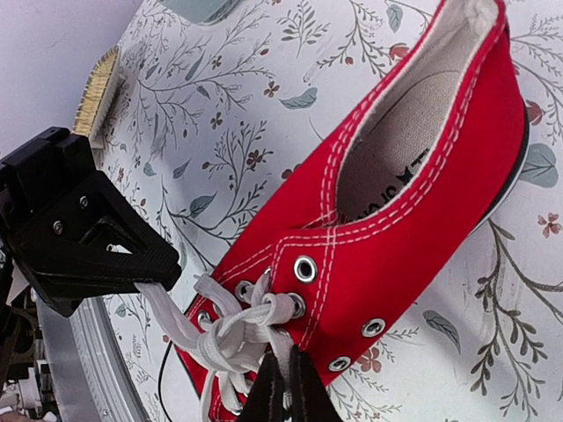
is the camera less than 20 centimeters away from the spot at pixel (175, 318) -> Yes
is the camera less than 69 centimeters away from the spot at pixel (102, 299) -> Yes
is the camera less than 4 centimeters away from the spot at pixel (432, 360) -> No
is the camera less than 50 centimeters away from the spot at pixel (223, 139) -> Yes
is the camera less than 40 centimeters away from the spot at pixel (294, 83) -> Yes
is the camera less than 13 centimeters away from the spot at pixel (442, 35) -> Yes
